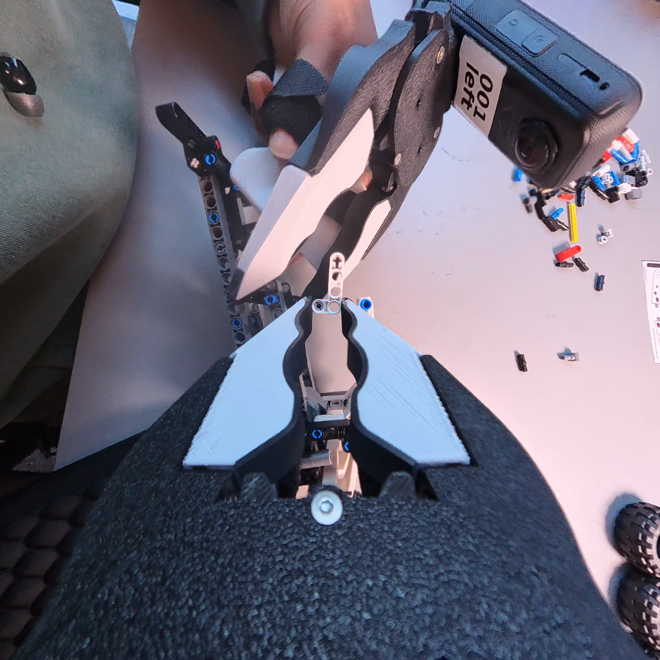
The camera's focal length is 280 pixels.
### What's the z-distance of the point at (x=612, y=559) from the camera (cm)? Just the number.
25.4

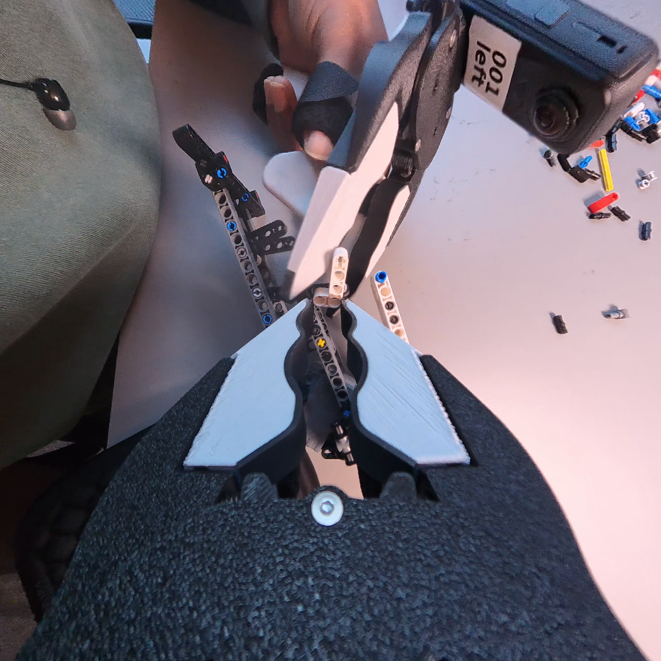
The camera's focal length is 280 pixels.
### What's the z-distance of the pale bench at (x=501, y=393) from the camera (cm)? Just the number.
22.3

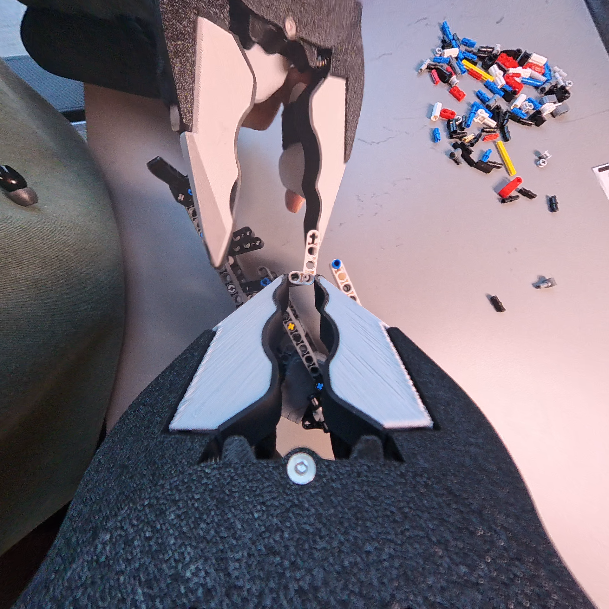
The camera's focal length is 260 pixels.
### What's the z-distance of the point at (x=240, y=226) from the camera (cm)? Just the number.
23.9

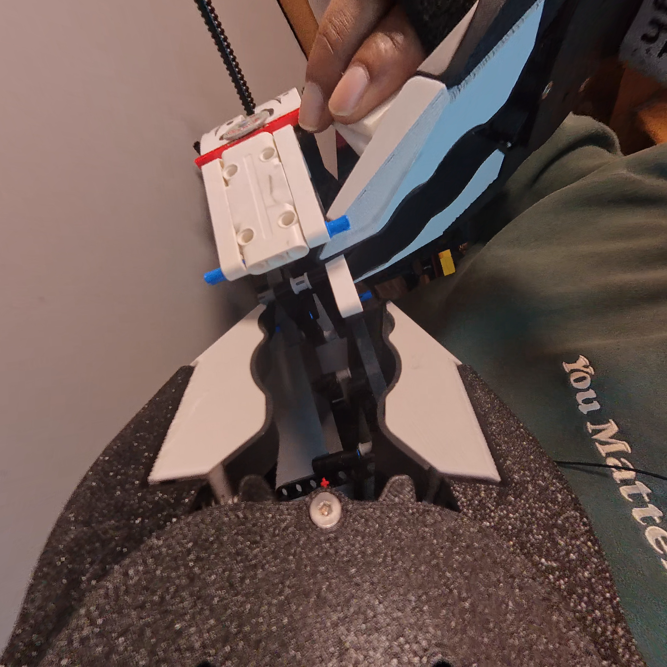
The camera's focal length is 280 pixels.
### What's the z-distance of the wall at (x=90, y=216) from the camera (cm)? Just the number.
10.7

